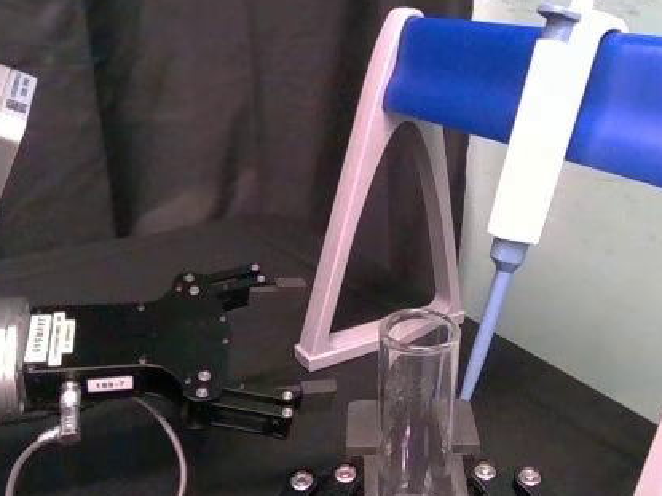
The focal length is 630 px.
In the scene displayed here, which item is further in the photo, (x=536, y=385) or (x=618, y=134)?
(x=536, y=385)

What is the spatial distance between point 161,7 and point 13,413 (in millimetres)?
515

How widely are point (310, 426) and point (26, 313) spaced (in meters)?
0.215

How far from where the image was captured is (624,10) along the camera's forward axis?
692mm

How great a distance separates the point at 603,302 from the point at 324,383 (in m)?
0.610

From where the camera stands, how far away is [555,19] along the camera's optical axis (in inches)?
11.68

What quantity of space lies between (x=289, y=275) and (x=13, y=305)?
379 millimetres

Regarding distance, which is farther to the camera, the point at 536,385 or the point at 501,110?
the point at 536,385

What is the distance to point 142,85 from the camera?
705mm

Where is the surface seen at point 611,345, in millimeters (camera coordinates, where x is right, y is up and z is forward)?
(380, -132, 835)

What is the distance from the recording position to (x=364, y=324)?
60.0 centimetres

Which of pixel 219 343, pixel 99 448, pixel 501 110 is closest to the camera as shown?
pixel 219 343

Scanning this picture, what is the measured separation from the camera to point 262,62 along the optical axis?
75.7 centimetres

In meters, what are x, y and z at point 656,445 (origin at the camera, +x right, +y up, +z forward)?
(0.151, -0.092, 0.286)

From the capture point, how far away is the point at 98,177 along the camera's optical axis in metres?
0.713

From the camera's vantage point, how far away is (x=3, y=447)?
419mm

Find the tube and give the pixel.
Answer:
(417, 405)

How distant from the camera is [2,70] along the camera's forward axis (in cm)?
22.7
